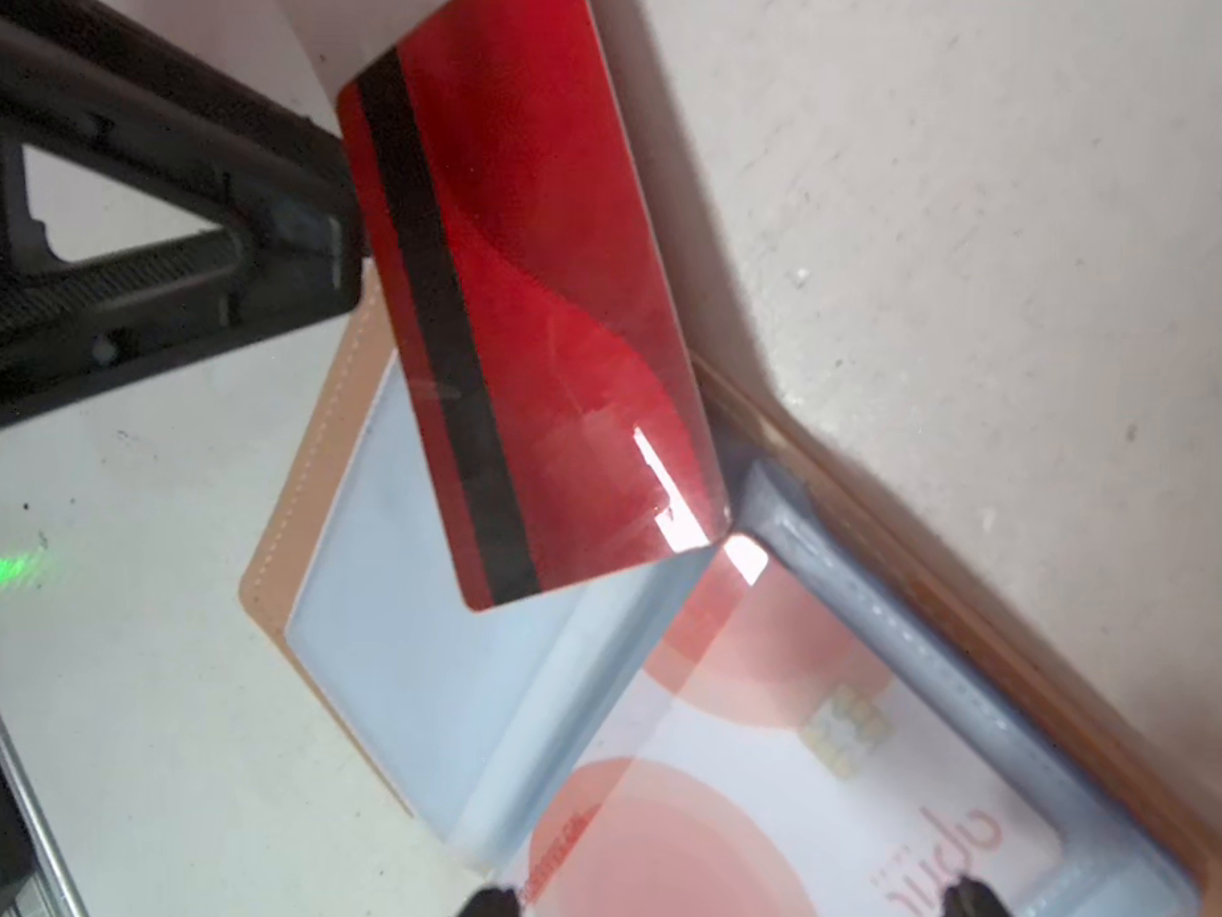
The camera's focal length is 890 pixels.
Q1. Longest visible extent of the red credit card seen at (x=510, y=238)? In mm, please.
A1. 84 mm.

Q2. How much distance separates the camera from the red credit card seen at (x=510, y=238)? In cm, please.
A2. 13.4 cm.

